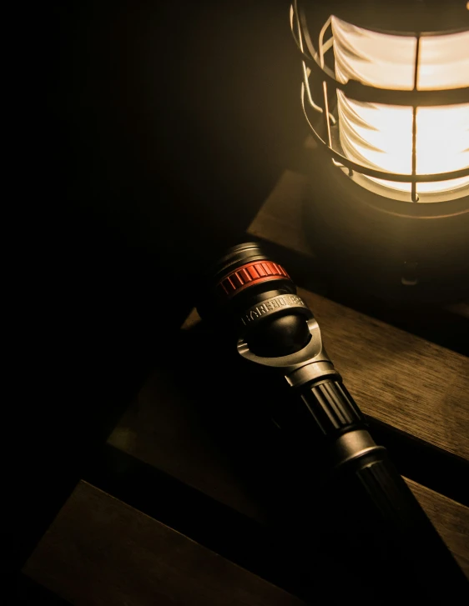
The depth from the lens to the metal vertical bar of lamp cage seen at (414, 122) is 493 mm.
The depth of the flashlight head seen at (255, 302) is 520 mm.
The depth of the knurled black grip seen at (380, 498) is 483 mm.
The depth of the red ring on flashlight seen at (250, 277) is 523 mm.
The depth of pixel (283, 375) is 511 mm.
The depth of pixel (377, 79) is 499 mm.
